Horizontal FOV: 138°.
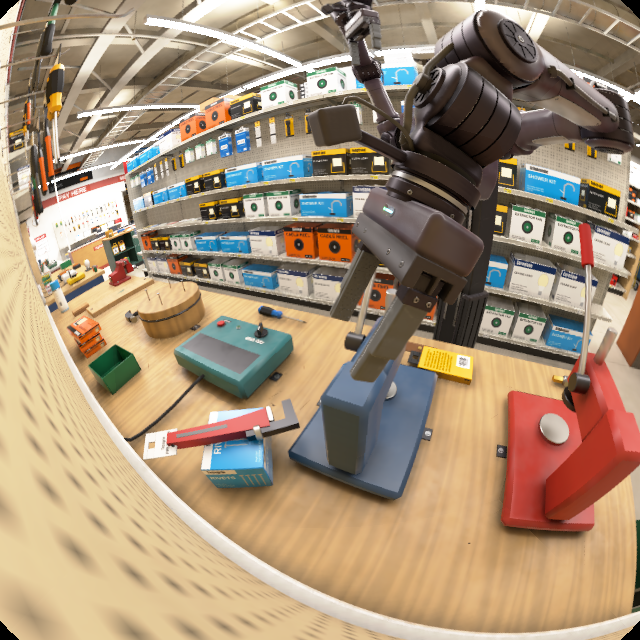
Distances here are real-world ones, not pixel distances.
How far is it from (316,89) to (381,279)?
1.692 m

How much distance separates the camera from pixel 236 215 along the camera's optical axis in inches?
100.54

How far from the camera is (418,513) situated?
0.306m

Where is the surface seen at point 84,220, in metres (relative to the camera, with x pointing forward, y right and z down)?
(6.023, -8.015, -3.386)

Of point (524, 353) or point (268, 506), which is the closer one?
point (268, 506)

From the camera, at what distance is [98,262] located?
5529 millimetres

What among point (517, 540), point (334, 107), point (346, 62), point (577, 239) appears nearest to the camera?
point (334, 107)

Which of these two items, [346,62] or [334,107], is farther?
[346,62]

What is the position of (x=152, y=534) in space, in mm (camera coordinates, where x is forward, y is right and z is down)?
(93, -95, 121)

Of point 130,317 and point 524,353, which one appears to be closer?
point 130,317

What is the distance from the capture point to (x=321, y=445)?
1.330 feet

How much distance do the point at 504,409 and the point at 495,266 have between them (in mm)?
1597

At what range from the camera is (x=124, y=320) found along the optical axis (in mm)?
906

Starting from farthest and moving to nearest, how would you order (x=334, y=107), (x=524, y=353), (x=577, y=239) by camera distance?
(x=524, y=353) → (x=577, y=239) → (x=334, y=107)

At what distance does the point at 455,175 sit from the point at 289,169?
227.7cm

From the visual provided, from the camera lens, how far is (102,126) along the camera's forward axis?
12.825 feet

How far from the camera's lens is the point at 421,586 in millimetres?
205

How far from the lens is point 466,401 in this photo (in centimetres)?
48.1

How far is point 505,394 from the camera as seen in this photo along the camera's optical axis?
0.476 metres

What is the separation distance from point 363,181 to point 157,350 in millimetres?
2008

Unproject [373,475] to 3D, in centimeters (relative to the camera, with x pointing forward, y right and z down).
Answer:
(34.9, 8.1, 23.6)

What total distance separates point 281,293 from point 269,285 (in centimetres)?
18.3

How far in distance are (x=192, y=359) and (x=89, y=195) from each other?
10.262 metres
